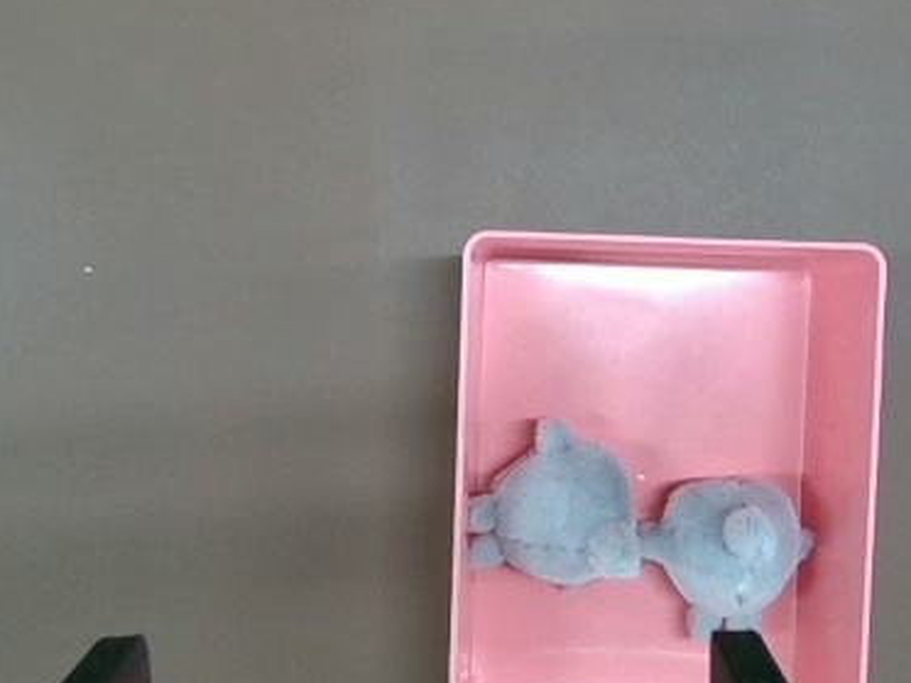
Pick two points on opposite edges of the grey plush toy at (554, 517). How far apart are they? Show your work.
True size ≈ 9.9 cm
Edge pixels: (554, 419), (554, 581)
Apparent size = 581 - 419 = 162 px
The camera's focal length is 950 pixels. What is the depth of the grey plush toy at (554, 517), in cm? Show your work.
Distance from the camera = focal length * true size / apparent size = 950 * 9.9 / 162 = 58.1 cm
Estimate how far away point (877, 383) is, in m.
0.543
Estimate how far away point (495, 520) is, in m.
0.596
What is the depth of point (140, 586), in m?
0.644
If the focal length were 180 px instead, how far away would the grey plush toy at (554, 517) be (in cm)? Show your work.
Distance from the camera = focal length * true size / apparent size = 180 * 9.9 / 162 = 11.0 cm
